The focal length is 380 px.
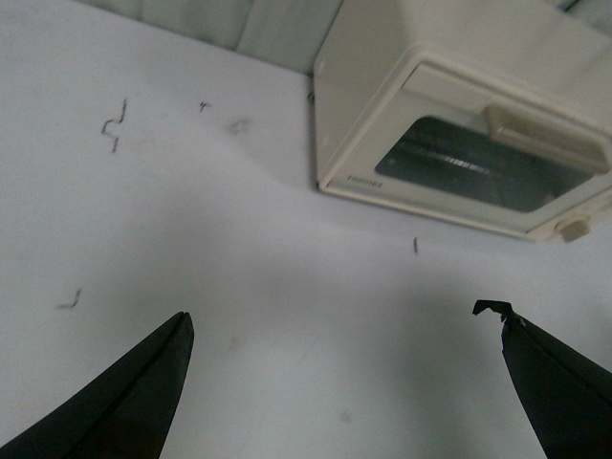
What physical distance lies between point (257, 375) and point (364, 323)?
11.9 centimetres

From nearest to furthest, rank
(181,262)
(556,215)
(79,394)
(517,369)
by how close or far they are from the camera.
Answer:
(79,394) → (517,369) → (181,262) → (556,215)

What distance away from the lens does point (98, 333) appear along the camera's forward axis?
28.0cm

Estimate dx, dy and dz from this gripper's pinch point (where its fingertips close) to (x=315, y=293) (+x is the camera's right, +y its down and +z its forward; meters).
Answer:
(0.000, 0.035, 0.268)

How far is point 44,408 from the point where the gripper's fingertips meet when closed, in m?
0.243

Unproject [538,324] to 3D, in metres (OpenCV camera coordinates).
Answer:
(0.287, 0.110, 0.466)

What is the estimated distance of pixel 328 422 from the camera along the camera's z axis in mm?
311

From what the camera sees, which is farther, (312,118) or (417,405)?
(312,118)

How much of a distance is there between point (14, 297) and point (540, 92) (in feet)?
1.372

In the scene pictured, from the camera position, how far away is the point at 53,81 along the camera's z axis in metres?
0.375

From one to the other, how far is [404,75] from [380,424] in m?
0.283

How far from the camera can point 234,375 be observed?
303 mm

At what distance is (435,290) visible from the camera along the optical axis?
426 millimetres

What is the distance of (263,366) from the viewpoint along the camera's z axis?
0.315 metres

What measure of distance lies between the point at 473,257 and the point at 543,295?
11.5cm

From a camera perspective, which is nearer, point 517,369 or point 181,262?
point 517,369

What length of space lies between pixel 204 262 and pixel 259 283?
0.177 feet

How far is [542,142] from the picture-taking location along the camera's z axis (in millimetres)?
298

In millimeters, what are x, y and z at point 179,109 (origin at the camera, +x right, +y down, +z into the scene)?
(-139, -138, 417)

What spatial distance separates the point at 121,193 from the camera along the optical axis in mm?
347

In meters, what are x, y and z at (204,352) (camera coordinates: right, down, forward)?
(-0.081, 0.094, 0.304)

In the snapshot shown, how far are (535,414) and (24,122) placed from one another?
42.7 centimetres

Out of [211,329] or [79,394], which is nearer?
[79,394]

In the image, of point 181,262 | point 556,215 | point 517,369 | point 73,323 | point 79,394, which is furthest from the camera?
point 556,215

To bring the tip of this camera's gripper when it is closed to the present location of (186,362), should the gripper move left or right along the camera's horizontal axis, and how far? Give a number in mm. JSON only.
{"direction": "left", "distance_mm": 39}

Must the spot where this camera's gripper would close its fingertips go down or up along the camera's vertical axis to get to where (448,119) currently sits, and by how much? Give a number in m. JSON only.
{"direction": "up", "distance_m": 0.114}

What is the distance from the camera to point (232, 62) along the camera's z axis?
1.574 ft
